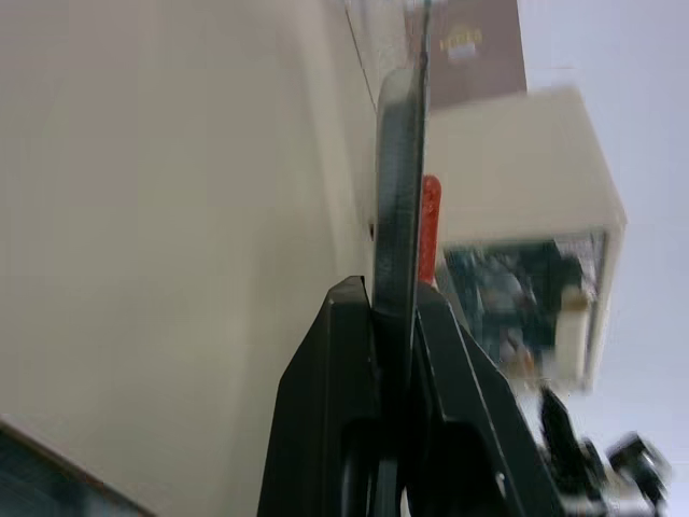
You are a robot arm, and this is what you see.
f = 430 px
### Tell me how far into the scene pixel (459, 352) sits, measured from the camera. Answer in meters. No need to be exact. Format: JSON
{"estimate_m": 0.06}

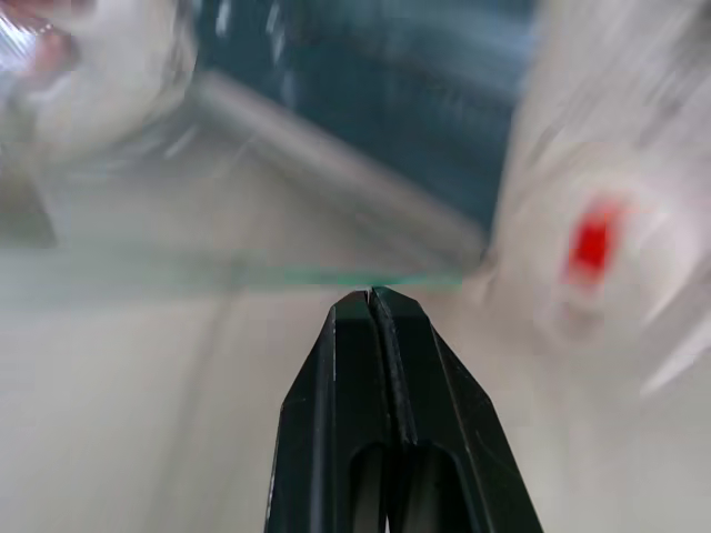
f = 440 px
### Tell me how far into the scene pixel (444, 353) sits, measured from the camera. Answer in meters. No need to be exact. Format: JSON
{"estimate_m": 0.07}

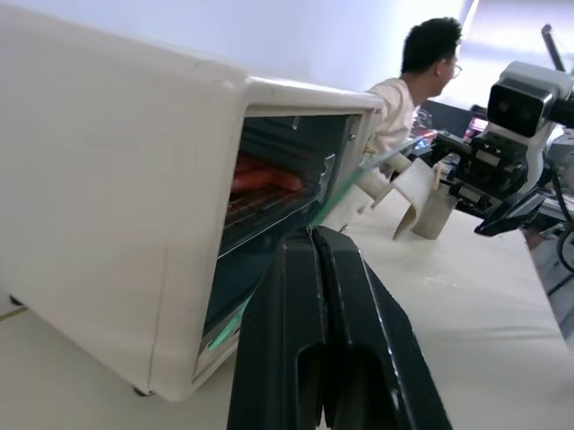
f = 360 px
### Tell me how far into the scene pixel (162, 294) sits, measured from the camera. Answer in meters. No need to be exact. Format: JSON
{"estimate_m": 0.15}

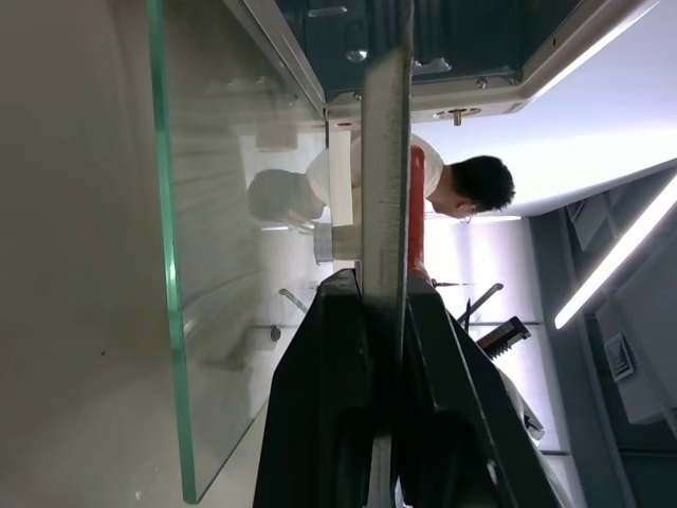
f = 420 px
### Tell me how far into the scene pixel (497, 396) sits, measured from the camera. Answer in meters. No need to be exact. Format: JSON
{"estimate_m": 0.06}

